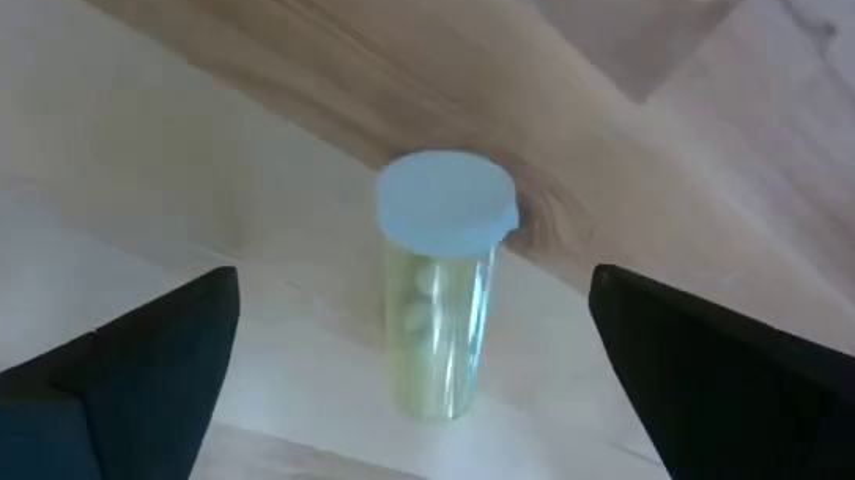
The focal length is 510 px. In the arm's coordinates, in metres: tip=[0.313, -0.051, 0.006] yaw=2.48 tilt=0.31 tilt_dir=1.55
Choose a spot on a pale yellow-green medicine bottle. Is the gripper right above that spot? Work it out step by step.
Pale yellow-green medicine bottle: at (438, 313)
Where the gripper would land: (405, 263)
Error right in the image ≈ 0.008 m
Error up in the image ≈ -0.017 m
Image right, in the arm's axes = (cos(yaw), sin(yaw)) = (cos(2.48), sin(2.48)) = (-0.789, 0.614)
Image up, in the arm's axes = (-sin(yaw), cos(yaw)) = (-0.614, -0.789)
Move = error right * image right + error up * image up = 0.008 * (-0.789, 0.614) + (-0.017) * (-0.614, -0.789) = (0.004, 0.018) m
New position = tip + move = (0.313, -0.051) + (0.004, 0.018) = (0.317, -0.033) m
Distance to move = sqrt(0.004^2 + 0.018^2) = 0.018 m
Lined up (within 0.02 m)? 0.018 < 0.02, so yes
